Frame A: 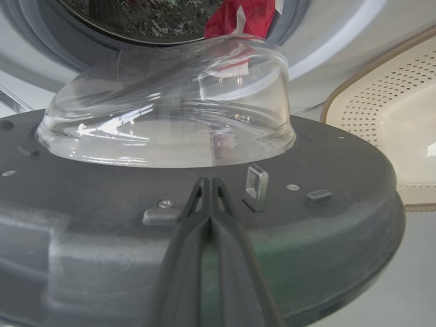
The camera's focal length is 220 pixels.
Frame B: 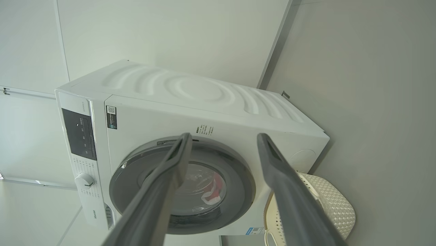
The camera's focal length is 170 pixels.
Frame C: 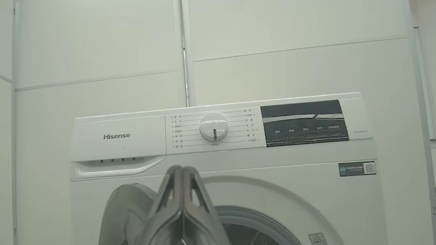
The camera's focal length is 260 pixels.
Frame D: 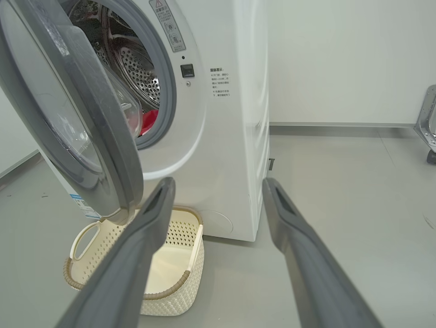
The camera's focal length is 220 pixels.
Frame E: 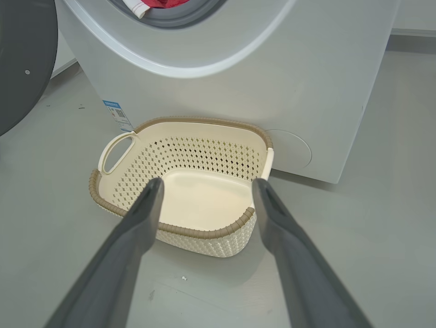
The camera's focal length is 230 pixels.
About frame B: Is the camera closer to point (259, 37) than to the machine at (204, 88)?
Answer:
No.
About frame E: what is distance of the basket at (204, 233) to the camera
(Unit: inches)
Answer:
9.8
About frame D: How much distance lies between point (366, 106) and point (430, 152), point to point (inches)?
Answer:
8.8
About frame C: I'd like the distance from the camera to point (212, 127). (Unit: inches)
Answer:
15.1
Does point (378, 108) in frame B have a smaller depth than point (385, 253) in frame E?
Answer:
No.
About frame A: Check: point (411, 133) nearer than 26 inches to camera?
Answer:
Yes.
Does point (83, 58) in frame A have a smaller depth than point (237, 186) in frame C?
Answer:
Yes.
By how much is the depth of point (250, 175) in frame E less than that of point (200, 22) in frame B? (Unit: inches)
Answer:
12.7
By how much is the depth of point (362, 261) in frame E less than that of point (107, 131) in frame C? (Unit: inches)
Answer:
2.0
